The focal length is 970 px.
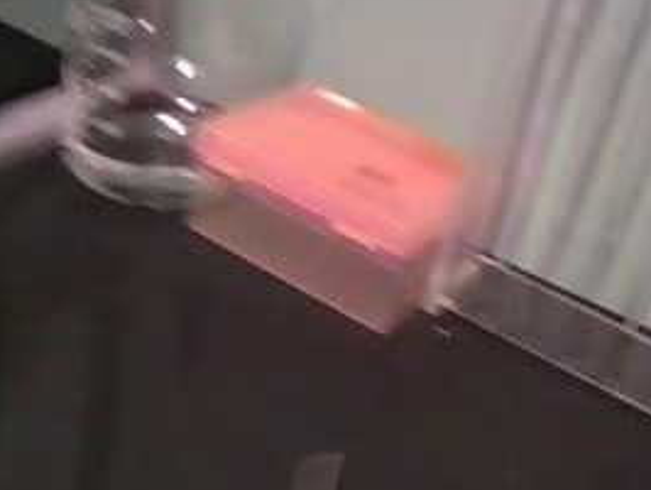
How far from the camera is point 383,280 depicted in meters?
0.405

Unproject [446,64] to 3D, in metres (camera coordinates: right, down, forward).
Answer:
(0.059, -0.087, 0.461)

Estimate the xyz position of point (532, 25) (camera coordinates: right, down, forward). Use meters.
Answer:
(0.094, -0.100, 0.426)

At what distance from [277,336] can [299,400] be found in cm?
3.8

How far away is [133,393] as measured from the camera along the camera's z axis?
37.0 centimetres

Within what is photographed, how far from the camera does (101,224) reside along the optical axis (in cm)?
45.6

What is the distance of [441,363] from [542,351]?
0.157 ft

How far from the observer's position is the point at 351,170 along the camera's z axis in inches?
16.88

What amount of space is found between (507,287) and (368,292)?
0.260 feet

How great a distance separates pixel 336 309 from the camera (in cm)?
42.8

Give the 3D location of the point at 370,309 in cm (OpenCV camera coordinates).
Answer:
(2.0, 2.7, 41.6)

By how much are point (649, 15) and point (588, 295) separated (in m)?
0.141

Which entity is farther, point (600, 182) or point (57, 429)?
point (600, 182)

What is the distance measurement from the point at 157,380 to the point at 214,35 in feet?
0.505

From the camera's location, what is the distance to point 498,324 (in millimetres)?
433

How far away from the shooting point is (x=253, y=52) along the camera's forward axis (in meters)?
0.454

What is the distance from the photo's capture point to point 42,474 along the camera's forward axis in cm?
33.5

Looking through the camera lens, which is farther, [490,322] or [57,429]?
[490,322]

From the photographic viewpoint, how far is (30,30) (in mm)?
616
